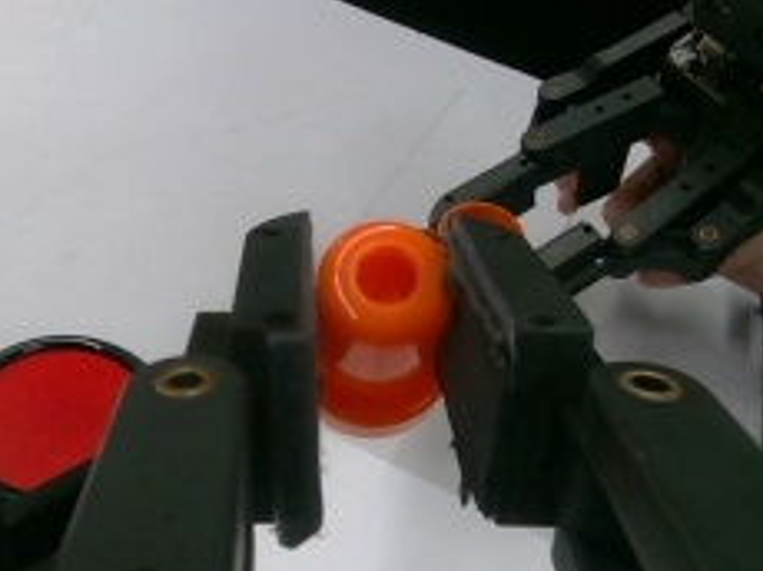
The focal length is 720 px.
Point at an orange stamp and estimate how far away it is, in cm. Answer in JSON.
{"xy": [383, 326], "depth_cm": 9.8}
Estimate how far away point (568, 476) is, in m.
0.078
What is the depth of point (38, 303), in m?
0.272
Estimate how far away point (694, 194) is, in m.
0.213
